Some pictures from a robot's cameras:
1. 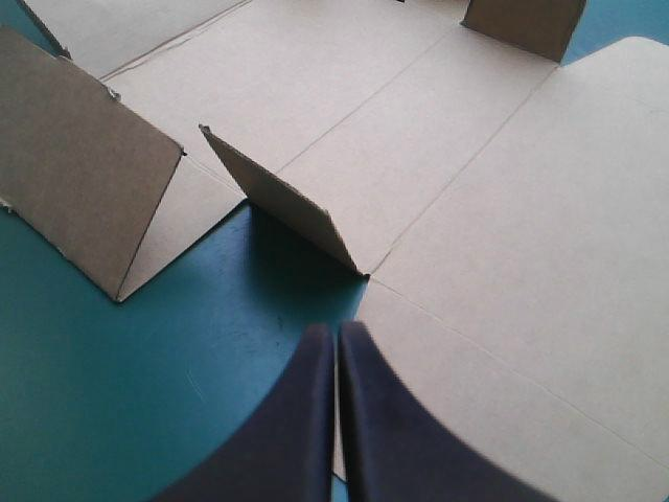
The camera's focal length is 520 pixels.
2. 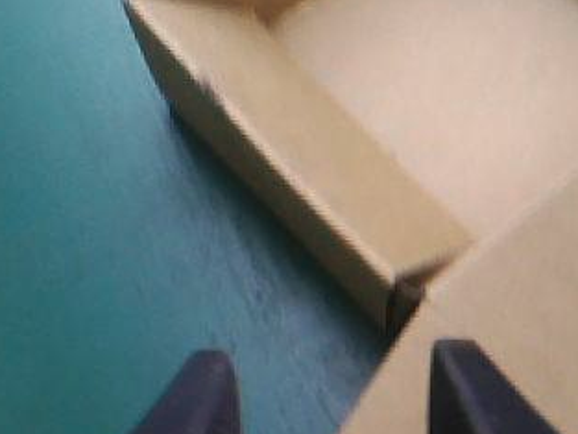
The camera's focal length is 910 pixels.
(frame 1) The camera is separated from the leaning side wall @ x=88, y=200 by 0.322 m.
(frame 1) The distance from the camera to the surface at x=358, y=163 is 0.372 m.
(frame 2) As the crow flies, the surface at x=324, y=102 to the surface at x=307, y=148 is 0.075 m.
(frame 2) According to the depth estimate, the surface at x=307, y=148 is 0.405 m from the camera.
